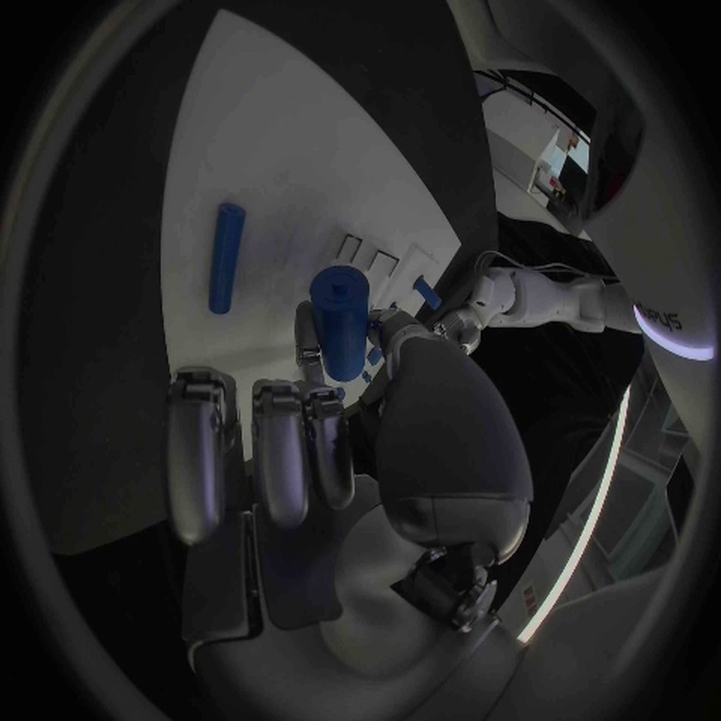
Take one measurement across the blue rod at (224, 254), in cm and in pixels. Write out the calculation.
Real size: about 5.1 cm
Edge pixels: (216, 313), (232, 204)
Size in pixels = sqrt((232 - 216)^2 + (313 - 204)^2) = 110 px
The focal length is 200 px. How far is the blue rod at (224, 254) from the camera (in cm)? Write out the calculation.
Depth = focal length * real size / size in pixels = 200 * 5.1 / 110 = 9.3 cm
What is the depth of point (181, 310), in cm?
9.8
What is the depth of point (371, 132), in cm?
10.3
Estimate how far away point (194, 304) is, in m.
0.103
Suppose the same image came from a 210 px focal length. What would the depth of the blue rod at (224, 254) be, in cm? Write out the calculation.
Depth = focal length * real size / size in pixels = 210 * 5.1 / 110 = 9.7 cm
